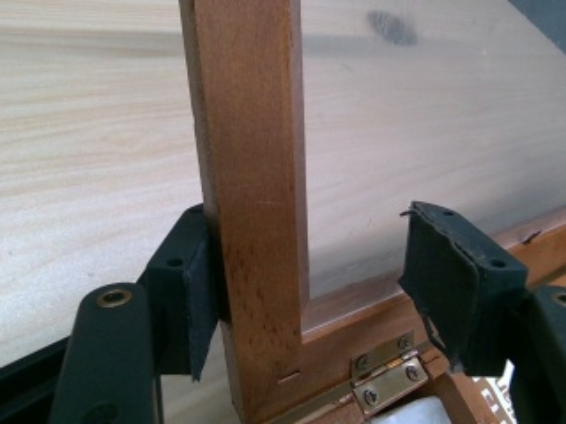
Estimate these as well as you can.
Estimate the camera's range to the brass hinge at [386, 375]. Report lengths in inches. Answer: 4.2
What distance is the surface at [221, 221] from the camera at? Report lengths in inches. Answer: 2.8
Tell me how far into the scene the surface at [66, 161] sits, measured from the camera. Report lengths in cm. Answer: 16.7
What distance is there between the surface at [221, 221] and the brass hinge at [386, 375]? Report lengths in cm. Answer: 6.9
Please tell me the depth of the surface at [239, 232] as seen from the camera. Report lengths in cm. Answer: 7.3
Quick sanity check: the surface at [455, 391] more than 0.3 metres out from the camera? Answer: No
